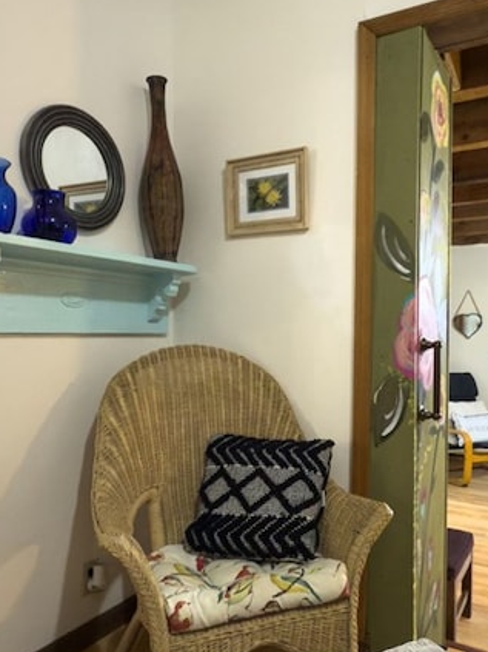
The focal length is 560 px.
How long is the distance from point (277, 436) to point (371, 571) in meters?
0.53

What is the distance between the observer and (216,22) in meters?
2.20

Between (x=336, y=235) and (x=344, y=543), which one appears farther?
(x=336, y=235)

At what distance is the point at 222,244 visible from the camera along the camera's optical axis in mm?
2122

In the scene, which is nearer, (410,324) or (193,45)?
(410,324)

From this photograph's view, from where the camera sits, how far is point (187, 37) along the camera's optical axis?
7.49 ft

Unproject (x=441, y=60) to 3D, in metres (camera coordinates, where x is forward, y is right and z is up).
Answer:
(1.90, 0.67, 0.88)

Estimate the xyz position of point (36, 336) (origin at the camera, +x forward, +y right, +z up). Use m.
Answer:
(1.79, -0.64, -0.04)

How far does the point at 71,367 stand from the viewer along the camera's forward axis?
1.89 m

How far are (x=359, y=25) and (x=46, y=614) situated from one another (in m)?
2.14

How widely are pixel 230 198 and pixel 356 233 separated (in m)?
0.53

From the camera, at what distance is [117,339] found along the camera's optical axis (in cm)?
206

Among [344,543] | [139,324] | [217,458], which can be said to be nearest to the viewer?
[344,543]

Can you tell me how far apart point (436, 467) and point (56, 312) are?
140 cm

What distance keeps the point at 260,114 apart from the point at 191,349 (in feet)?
2.87

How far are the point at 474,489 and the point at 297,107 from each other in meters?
3.73

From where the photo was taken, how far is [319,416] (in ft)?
6.18

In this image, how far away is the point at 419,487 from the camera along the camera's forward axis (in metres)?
1.70

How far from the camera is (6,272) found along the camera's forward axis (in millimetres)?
1667

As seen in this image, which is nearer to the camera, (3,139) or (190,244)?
(3,139)

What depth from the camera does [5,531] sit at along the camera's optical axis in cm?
166

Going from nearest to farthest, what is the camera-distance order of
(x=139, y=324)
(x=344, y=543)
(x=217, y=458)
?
(x=344, y=543) → (x=217, y=458) → (x=139, y=324)

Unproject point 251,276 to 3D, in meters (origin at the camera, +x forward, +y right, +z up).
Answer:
(2.05, 0.03, 0.17)
